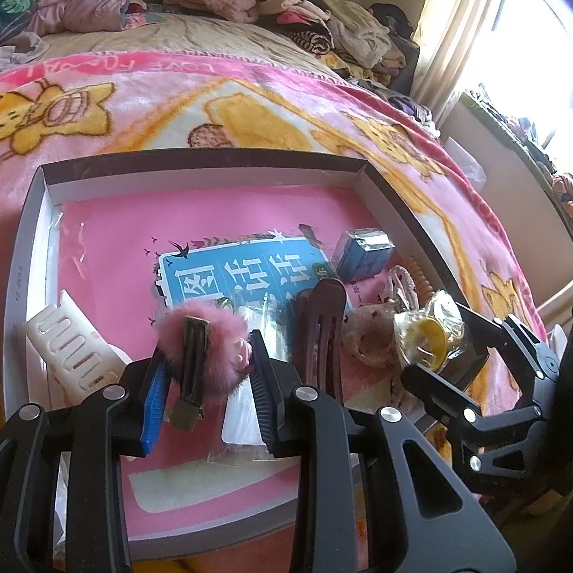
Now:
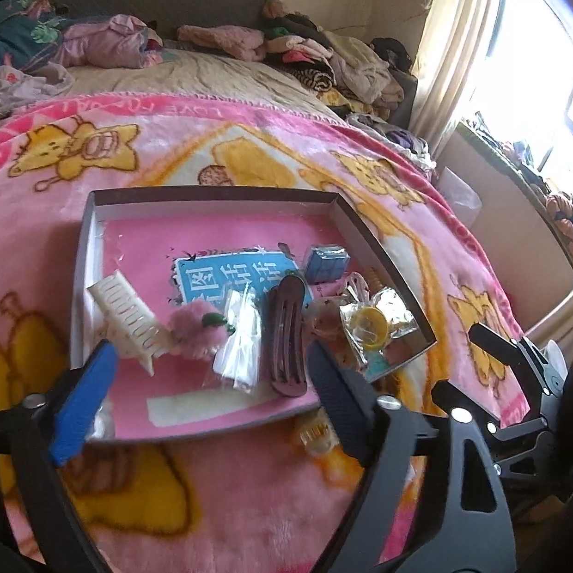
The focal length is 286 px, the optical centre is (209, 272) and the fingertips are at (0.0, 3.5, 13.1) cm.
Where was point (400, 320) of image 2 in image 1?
[457, 334]
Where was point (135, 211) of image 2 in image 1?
[103, 188]
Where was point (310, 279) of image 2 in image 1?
[345, 276]
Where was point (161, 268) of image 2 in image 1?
[139, 270]
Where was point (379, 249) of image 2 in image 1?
[420, 232]
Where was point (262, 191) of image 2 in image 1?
[273, 155]
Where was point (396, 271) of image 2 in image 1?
[443, 262]
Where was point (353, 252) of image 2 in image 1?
[390, 238]
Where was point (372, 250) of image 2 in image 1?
[412, 234]
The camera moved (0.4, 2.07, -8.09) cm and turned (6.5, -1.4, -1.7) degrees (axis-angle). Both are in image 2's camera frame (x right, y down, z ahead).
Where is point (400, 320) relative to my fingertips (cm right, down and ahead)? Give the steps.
Match in image 1: (457, 334)
Lens distortion: too large to triangulate
Estimated depth ≈ 20.7 cm
Right of the camera ≈ 16.7 cm
Down from the camera ≈ 4.2 cm
Offset = (right, down, depth) - fingertips = (16.7, 4.2, 20.7) - (0.0, 3.5, 13.1) = (16.7, 0.7, 7.6) cm
Between the fingers? no
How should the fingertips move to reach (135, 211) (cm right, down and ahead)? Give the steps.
Match in image 1: (103, 188)
Lens distortion: too large to triangulate
Estimated depth ≈ 28.4 cm
Right of the camera ≈ -7.7 cm
Down from the camera ≈ -6.3 cm
Offset = (right, down, depth) - fingertips = (-7.7, -6.3, 28.4) - (0.0, 3.5, 13.1) = (-7.7, -9.8, 15.3) cm
Between the fingers? no
